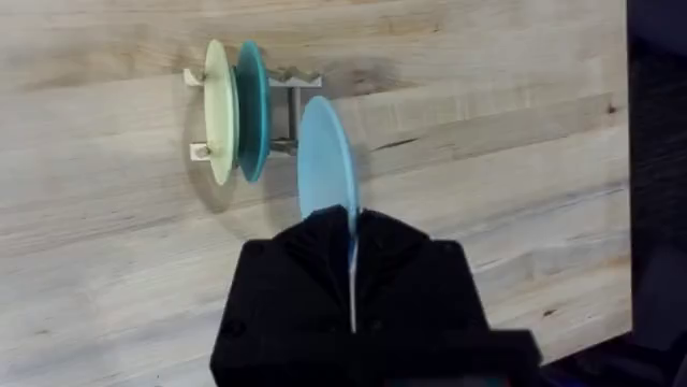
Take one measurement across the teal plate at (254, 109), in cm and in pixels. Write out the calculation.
Real size ≈ 10.5 cm
Edges: (250, 41), (255, 180)
Apparent size = √((255 − 250)² + (180 − 41)²) = 139 px
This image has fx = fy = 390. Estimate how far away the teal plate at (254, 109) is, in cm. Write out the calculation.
Distance from the camera = focal length × real size ÷ apparent size = 390 × 10.5 ÷ 139 = 29.5 cm
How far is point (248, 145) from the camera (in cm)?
30.4
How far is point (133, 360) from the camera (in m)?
0.39
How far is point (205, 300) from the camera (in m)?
0.40
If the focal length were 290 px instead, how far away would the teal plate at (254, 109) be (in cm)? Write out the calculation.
Distance from the camera = focal length × real size ÷ apparent size = 290 × 10.5 ÷ 139 = 21.9 cm
